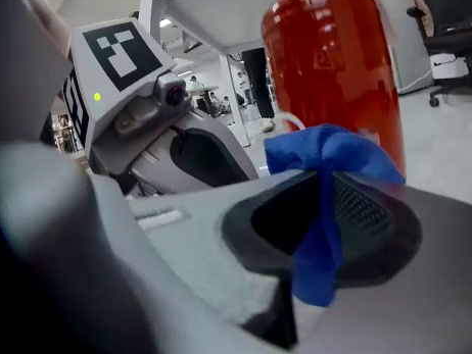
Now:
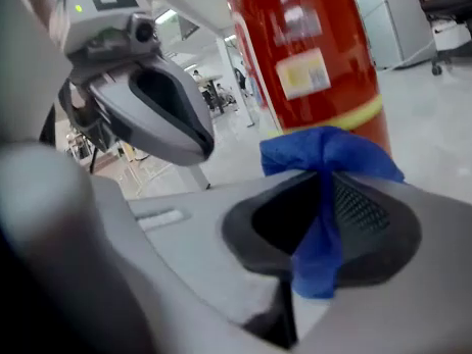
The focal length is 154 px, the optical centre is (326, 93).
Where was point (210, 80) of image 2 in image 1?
[207, 90]
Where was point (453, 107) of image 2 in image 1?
[450, 147]
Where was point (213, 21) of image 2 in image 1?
[219, 40]
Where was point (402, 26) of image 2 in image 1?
[401, 55]
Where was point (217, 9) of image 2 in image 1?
[225, 29]
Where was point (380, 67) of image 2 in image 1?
hidden
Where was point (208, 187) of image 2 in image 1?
hidden
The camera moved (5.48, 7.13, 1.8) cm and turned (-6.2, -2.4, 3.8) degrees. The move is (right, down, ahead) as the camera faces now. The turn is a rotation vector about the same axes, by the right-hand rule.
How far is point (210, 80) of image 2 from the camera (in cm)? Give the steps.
Match in image 1: (207, 90)
Lens distortion: too large to triangulate
Depth by eye ≈ 264.8 cm
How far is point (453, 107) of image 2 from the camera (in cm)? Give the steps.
Match in image 1: (450, 147)
Lens distortion: too large to triangulate
Depth by eye ≈ 43.7 cm
